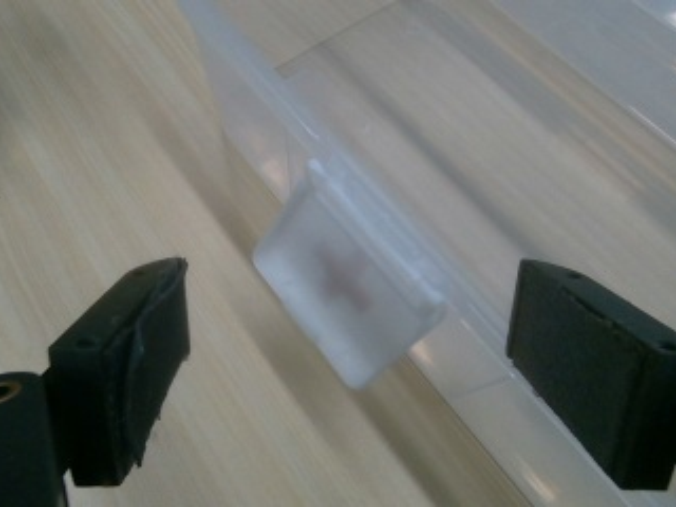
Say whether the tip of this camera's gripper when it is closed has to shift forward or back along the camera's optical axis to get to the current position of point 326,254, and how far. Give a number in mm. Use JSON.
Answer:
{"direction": "forward", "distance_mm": 58}

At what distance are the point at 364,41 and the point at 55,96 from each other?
0.200 metres

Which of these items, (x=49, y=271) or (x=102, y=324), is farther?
(x=49, y=271)

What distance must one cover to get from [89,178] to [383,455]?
215 millimetres

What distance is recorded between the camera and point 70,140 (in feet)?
0.860

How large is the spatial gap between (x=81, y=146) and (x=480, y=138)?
0.777 feet

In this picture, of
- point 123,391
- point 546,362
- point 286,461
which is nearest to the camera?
point 123,391

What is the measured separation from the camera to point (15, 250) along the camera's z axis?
23.4cm

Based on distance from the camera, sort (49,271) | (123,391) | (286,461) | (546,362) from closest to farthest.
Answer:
(123,391) < (546,362) < (286,461) < (49,271)

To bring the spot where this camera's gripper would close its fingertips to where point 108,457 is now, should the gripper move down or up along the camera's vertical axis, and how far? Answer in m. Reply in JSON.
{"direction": "down", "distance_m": 0.024}

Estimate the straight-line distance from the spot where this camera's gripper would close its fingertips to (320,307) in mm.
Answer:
66

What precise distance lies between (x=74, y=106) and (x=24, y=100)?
0.033 metres

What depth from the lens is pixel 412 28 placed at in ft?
1.017

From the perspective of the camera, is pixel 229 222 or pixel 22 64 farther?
pixel 22 64

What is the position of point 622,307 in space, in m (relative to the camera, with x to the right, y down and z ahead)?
(0.047, 0.009, 0.079)

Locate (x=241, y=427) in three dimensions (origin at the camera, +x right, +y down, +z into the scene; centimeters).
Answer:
(-4.5, 8.0, 20.9)

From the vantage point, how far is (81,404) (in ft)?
0.205

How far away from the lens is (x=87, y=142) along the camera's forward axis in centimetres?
26.2

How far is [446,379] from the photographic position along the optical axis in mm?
223

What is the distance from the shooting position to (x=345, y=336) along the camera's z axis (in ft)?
0.564

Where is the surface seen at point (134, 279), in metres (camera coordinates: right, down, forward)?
(-0.038, 0.005, 0.084)

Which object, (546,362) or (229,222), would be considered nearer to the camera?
(546,362)

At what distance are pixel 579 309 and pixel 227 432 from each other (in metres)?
0.172

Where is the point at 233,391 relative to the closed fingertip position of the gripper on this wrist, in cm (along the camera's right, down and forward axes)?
(-5.0, 5.9, 10.2)

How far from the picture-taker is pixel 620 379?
0.239ft

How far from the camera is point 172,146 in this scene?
0.265 m

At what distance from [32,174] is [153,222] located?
0.081m
